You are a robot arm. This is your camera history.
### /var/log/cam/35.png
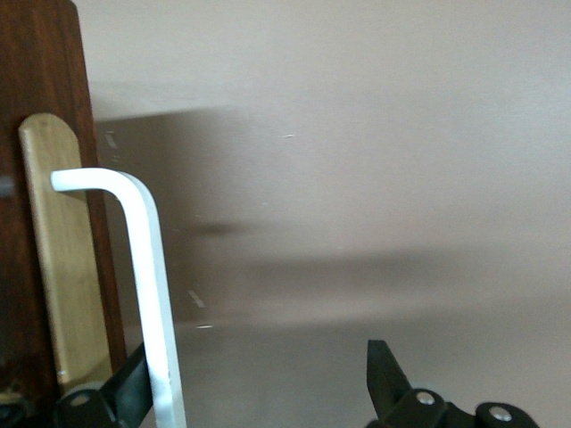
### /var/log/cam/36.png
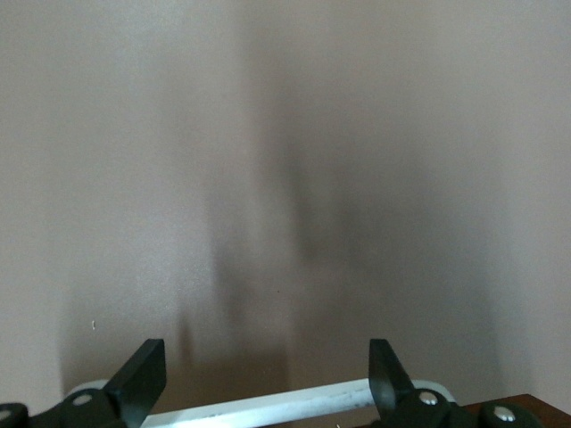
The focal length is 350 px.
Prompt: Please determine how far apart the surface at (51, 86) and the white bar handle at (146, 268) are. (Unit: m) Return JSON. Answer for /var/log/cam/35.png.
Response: {"value_m": 0.084}

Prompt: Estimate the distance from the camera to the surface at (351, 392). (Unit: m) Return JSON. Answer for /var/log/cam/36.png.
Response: {"value_m": 0.147}

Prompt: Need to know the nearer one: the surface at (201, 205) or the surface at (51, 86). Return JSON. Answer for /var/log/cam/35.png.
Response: {"value": "surface at (51, 86)"}

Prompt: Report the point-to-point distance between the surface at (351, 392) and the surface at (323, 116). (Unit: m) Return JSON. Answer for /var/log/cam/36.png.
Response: {"value_m": 0.220}

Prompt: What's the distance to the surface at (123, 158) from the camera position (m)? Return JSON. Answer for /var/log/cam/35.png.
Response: {"value_m": 0.268}

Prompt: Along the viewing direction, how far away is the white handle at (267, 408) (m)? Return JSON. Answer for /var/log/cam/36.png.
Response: {"value_m": 0.142}

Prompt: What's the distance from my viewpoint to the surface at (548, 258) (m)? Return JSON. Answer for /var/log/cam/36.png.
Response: {"value_m": 0.308}

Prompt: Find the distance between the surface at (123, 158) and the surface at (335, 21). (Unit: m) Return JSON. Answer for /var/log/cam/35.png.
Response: {"value_m": 0.193}

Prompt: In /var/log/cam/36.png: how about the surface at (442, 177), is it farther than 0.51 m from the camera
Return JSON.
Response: {"value": false}

